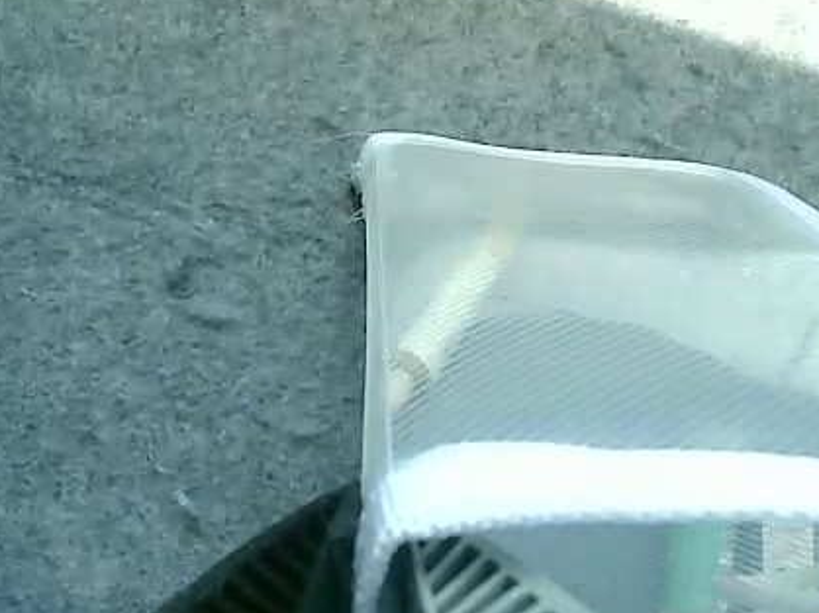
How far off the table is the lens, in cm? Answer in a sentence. It's 28.0 centimeters up.
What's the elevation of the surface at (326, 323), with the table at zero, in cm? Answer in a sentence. Its height is 0.0 centimeters.
